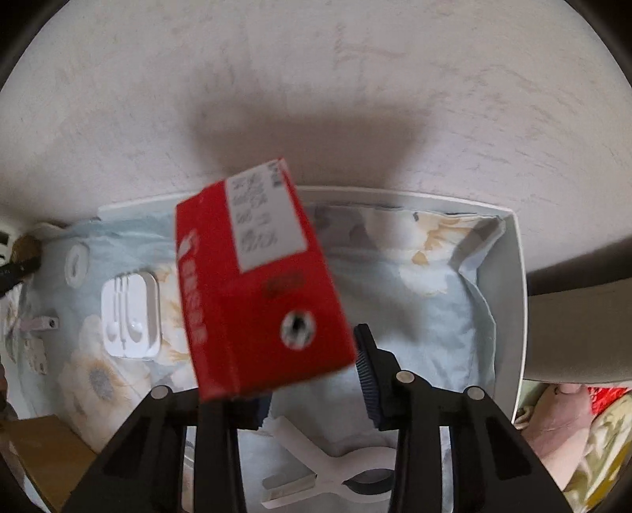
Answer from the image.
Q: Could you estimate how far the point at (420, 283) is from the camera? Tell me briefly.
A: The point at (420, 283) is at a depth of 142 millimetres.
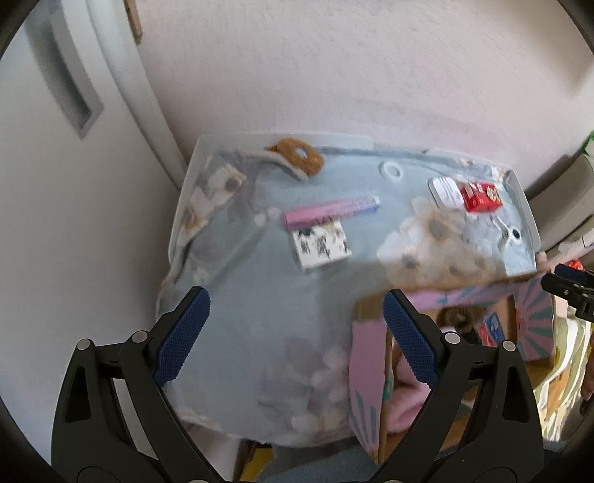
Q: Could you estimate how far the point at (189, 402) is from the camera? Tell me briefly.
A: The point at (189, 402) is at a depth of 207 millimetres.
